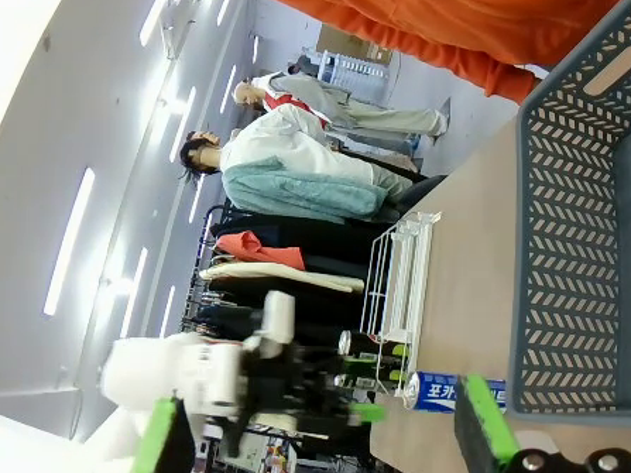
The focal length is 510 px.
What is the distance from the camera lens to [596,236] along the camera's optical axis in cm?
46.0

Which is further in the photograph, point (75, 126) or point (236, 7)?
point (236, 7)

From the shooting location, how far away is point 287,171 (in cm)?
201.8

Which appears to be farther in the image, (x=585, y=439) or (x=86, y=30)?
(x=86, y=30)

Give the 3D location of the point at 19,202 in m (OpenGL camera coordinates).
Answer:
(-1.595, 0.170, -2.428)

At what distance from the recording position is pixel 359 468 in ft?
9.987

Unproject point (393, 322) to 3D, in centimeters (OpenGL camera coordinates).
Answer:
(17.8, -19.9, -116.1)

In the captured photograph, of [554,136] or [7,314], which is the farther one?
[7,314]

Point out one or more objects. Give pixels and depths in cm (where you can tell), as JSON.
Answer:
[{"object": "basket", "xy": [589, 225], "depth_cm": 46.1}, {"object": "standing can", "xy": [449, 390]}]

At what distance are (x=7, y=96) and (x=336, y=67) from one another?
11.513 ft

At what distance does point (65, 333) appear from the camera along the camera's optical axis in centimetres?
312.3

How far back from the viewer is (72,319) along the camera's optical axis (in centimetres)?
320.4

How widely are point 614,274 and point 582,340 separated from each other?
85 millimetres

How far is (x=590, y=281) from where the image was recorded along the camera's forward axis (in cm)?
44.5

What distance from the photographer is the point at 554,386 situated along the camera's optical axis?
0.410 meters

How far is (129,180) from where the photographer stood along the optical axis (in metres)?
3.763

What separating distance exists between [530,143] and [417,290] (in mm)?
614

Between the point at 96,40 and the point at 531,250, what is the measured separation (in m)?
3.146
